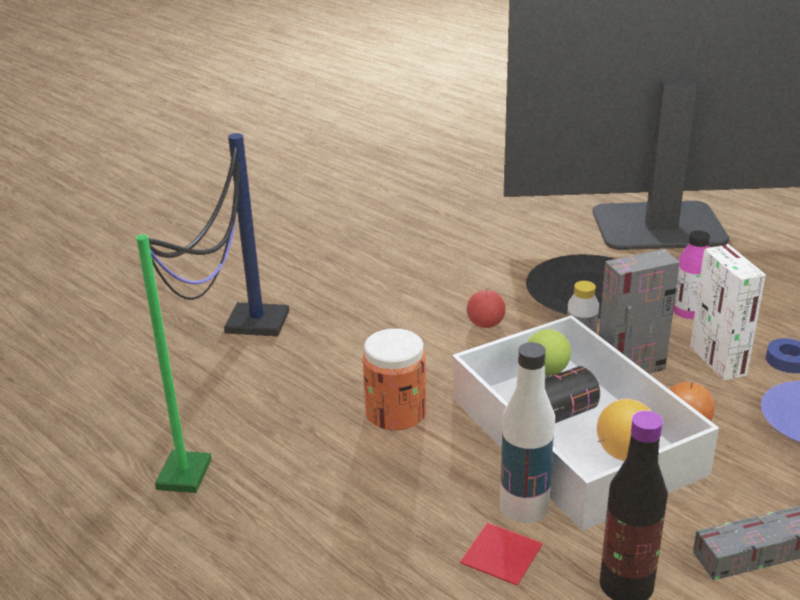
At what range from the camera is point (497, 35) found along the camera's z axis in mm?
2881

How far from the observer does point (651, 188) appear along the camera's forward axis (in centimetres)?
179.7

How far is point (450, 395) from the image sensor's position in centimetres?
144.3

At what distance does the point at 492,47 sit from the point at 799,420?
1.681 metres

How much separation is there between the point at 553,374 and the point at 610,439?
0.447 ft

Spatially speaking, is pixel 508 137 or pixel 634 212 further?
pixel 634 212

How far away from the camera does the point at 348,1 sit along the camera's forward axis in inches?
127.03

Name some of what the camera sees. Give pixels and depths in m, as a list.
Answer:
- box (640,307): 1.404 m
- bottle (527,441): 1.157 m

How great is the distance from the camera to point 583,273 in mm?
1718

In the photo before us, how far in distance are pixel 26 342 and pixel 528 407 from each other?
854 millimetres

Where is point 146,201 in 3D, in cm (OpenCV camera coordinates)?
(-50.1, -19.5, 201.3)

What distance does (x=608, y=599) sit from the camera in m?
1.118

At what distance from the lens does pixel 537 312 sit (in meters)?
1.625

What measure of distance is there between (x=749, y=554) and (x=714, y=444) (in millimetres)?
165

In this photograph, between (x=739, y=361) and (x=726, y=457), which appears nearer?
(x=726, y=457)

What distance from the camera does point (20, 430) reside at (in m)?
1.401

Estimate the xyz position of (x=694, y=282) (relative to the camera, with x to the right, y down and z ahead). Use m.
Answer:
(0.452, -0.027, 1.562)

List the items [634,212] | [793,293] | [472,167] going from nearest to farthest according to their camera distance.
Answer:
[793,293]
[634,212]
[472,167]
